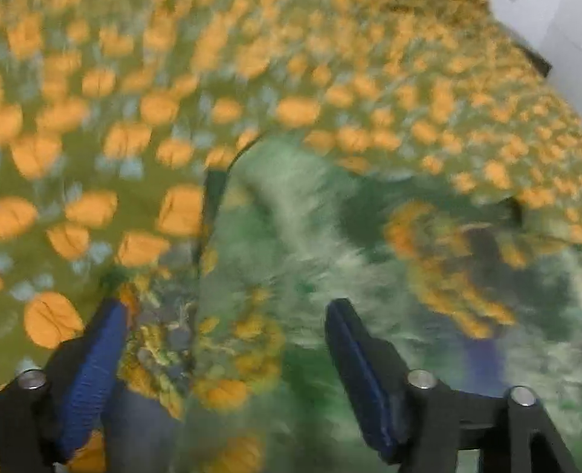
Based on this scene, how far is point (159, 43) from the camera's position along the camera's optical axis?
15.57 inches

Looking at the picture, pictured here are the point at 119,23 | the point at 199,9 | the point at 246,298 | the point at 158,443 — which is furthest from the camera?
the point at 199,9

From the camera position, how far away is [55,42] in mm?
344

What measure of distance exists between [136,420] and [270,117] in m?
0.295

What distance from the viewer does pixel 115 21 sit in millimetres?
409

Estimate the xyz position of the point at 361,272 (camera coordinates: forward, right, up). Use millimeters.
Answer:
(213, 41, -21)

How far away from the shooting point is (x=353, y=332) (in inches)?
3.83

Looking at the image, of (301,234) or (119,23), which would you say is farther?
(119,23)

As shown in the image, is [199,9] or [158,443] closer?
[158,443]

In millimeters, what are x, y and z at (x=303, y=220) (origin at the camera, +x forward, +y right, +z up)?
(219, 7, 9)

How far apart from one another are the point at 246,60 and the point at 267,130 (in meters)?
0.130

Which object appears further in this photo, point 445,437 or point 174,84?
point 174,84

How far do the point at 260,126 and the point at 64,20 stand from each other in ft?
1.113

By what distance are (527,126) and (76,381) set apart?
0.781 meters

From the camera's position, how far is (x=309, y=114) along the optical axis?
15.09 inches

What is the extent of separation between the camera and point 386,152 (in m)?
0.388

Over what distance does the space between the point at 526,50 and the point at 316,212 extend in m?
1.807

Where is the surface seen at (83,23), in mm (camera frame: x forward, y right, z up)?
(385, -269, 286)

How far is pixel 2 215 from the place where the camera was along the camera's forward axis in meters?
0.207

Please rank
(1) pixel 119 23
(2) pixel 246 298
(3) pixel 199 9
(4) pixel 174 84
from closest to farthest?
(2) pixel 246 298, (4) pixel 174 84, (1) pixel 119 23, (3) pixel 199 9

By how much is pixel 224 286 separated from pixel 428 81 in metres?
0.535

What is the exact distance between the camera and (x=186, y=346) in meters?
0.164

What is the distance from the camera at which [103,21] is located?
15.77 inches
